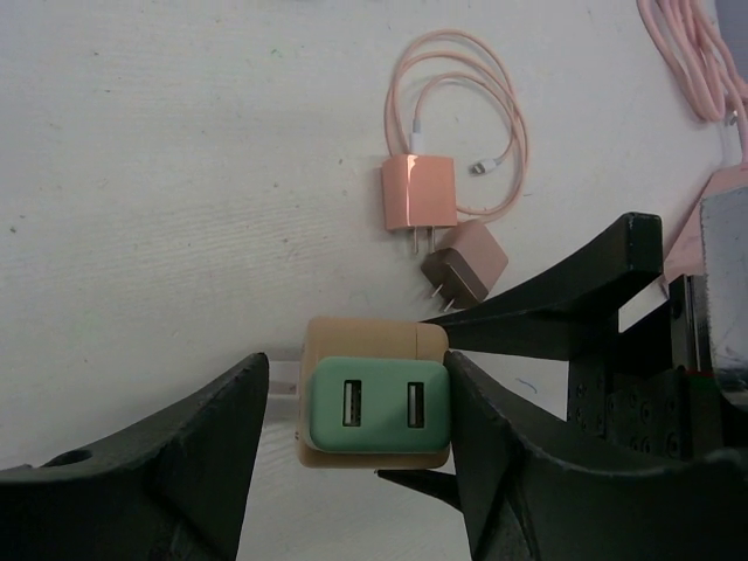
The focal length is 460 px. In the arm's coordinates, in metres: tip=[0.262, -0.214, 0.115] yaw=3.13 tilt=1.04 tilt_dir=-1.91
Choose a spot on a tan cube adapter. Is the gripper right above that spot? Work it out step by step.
Tan cube adapter: pixel (331, 336)
Spot straight below the gripper: (356, 359)
Gap right in the image ≈ 0.003 m
Gap up in the image ≈ 0.007 m
Image right, in the arm's axes = (cos(yaw), sin(yaw)) = (cos(3.13), sin(3.13)) = (-1.000, 0.012)
Image up, in the arm's axes = (-sin(yaw), cos(yaw)) = (-0.012, -1.000)
Move = gap right × image right + gap up × image up = 0.003 × (-1.000, 0.012) + 0.007 × (-0.012, -1.000) = (-0.003, -0.007) m
Target = tip + move = (0.262, -0.214) + (-0.003, -0.007) = (0.259, -0.221) m
Length of the move = √((-0.003)² + (-0.007)²) = 0.008 m
Lined up (within 0.02 m)? 0.008 < 0.02, so yes
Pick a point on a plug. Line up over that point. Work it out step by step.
Plug: pixel (469, 262)
Spot straight below the gripper: (356, 359)
Gap right in the image ≈ 0.117 m
Gap up in the image ≈ 0.052 m
Image right, in the arm's axes = (cos(yaw), sin(yaw)) = (cos(3.13), sin(3.13)) = (-1.000, 0.012)
Image up, in the arm's axes = (-sin(yaw), cos(yaw)) = (-0.012, -1.000)
Move = gap right × image right + gap up × image up = 0.117 × (-1.000, 0.012) + 0.052 × (-0.012, -1.000) = (-0.118, -0.051) m
Target = tip + move = (0.262, -0.214) + (-0.118, -0.051) = (0.144, -0.265) m
Length of the move = √((-0.118)² + (-0.051)²) = 0.129 m
Lined up before the move (within 0.02 m)? 0.129 ≥ 0.02, so no
